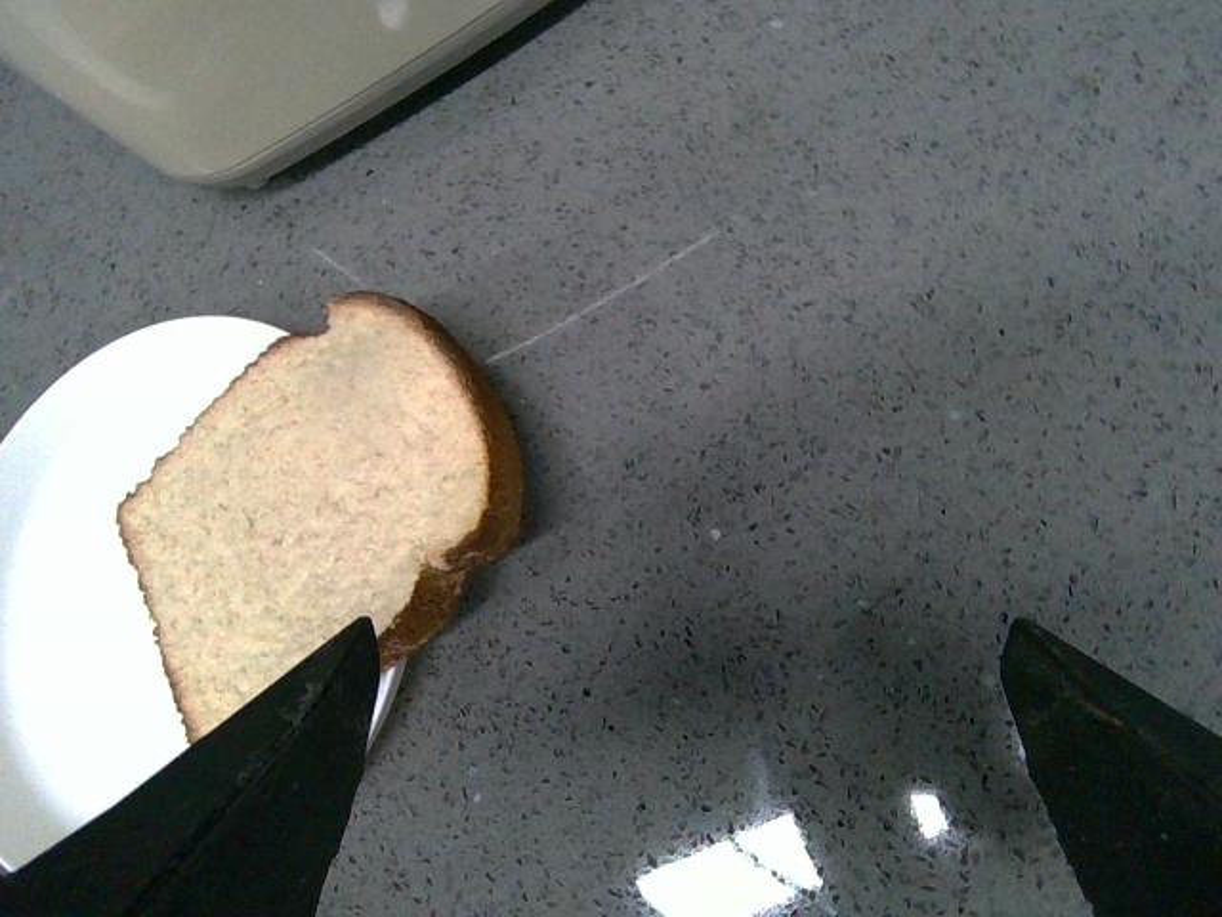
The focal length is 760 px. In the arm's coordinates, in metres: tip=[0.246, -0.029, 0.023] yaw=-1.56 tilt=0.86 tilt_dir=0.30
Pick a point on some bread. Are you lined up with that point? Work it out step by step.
Bread: pixel (340, 488)
Spot straight below the gripper: (765, 666)
Offset right in the picture ≈ -0.109 m
Offset up in the picture ≈ 0.046 m
Picture right, in the arm's axes = (cos(yaw), sin(yaw)) = (cos(-1.56), sin(-1.56)) = (0.011, -1.000)
Picture up, in the arm's axes = (-sin(yaw), cos(yaw)) = (1.000, 0.011)
Move = offset right · picture right + offset up · picture up = -0.109 · (0.011, -1.000) + 0.046 · (1.000, 0.011) = (0.045, 0.110) m
Target = tip + move = (0.246, -0.029) + (0.045, 0.110) = (0.291, 0.081) m
Length of the move = √(0.045² + 0.110²) = 0.119 m
Lined up (within 0.02 m)? 0.119 ≥ 0.02, so no
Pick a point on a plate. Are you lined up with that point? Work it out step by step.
Plate: pixel (90, 725)
Spot straight below the gripper: (765, 666)
Offset right in the picture ≈ -0.214 m
Offset up in the picture ≈ -0.020 m
Picture right, in the arm's axes = (cos(yaw), sin(yaw)) = (cos(-1.56), sin(-1.56)) = (0.011, -1.000)
Picture up, in the arm's axes = (-sin(yaw), cos(yaw)) = (1.000, 0.011)
Move = offset right · picture right + offset up · picture up = -0.214 · (0.011, -1.000) + (-0.020) · (1.000, 0.011) = (-0.022, 0.214) m
Target = tip + move = (0.246, -0.029) + (-0.022, 0.214) = (0.224, 0.185) m
Length of the move = √((-0.022)² + 0.214²) = 0.215 m
Lined up (within 0.02 m)? 0.215 ≥ 0.02, so no
